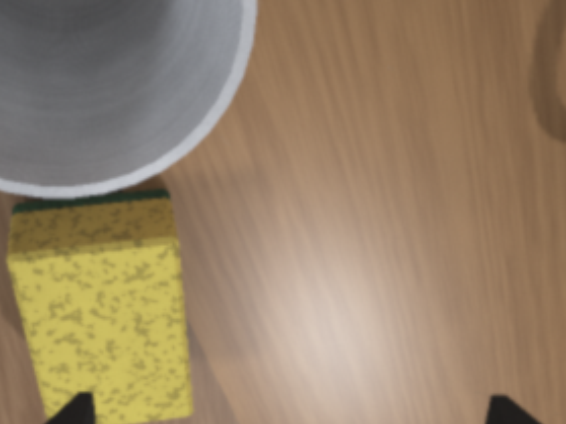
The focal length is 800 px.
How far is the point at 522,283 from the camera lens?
14.37 inches

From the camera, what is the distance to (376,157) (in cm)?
31.3

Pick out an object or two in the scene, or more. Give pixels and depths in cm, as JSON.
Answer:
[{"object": "sponge", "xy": [104, 303], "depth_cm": 28.0}]

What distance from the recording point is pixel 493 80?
0.306 metres

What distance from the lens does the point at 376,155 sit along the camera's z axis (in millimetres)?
313

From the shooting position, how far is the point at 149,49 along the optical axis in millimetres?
224

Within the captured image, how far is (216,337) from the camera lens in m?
0.345
